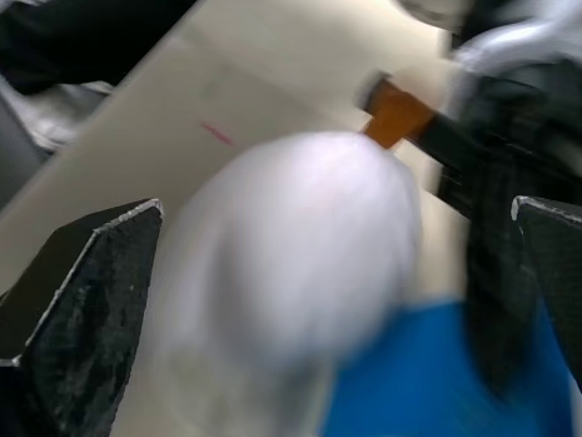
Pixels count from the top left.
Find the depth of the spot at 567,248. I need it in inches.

Roughly 3.2 in.

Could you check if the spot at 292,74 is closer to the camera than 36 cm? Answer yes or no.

yes

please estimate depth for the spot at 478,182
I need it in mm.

It's about 153 mm away.

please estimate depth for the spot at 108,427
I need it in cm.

It's 7.3 cm away.

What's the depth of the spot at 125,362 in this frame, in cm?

The depth is 8.0 cm.

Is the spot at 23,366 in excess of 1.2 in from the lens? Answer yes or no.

yes

